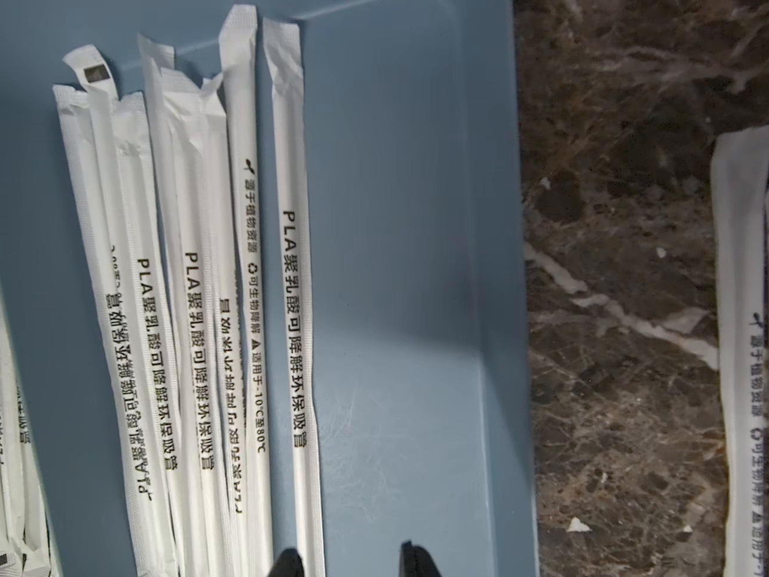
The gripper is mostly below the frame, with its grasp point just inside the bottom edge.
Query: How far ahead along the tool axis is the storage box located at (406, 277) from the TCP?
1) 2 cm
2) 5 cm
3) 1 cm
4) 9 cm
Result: 4
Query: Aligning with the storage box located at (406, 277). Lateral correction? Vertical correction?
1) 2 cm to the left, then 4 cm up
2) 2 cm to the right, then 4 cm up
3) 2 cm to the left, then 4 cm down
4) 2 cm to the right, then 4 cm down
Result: 2
